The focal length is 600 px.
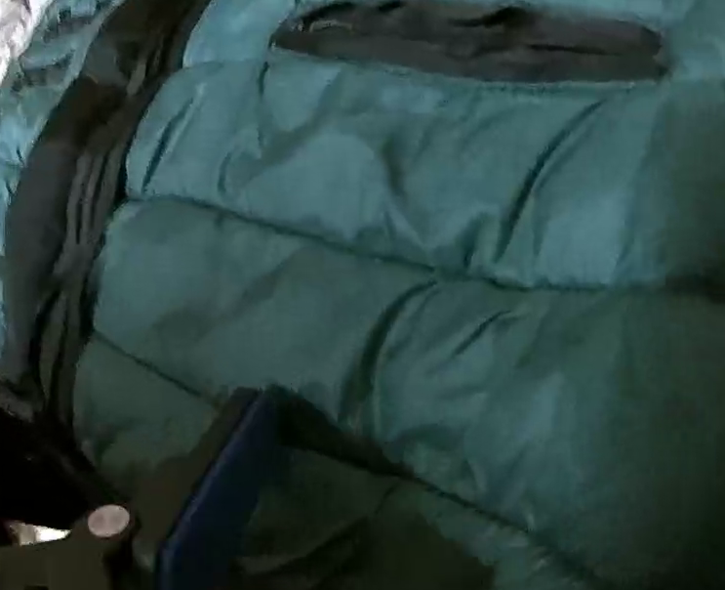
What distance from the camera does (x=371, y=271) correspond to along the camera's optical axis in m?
0.125

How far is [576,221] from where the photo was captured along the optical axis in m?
0.102

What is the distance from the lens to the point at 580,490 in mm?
80

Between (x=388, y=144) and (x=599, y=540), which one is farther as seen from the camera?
(x=388, y=144)

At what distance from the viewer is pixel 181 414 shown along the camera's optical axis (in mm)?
147

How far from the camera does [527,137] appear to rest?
11.4cm

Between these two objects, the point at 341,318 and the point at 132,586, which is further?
the point at 341,318

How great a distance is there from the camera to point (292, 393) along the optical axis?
12.7 centimetres

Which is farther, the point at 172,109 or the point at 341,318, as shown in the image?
the point at 172,109

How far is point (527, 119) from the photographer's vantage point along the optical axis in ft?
0.378

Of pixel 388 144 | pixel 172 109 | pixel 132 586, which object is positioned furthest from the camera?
pixel 172 109

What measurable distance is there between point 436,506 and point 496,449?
0.64 inches

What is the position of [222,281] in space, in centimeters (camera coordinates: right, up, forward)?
(-3.5, 0.3, 14.8)

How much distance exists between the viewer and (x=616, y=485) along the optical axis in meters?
0.076

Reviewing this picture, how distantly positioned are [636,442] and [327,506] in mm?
61

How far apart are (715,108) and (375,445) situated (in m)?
0.089

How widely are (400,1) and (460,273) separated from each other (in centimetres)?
8.3

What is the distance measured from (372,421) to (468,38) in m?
0.090

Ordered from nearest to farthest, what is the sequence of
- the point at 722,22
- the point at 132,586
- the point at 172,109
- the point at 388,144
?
1. the point at 132,586
2. the point at 722,22
3. the point at 388,144
4. the point at 172,109

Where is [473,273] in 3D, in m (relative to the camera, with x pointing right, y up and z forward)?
(0.021, 0.004, 0.114)

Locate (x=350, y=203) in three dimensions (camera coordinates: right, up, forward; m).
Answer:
(-0.003, 0.020, 0.132)

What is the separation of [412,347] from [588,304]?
0.035m

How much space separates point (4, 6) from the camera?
0.563 meters
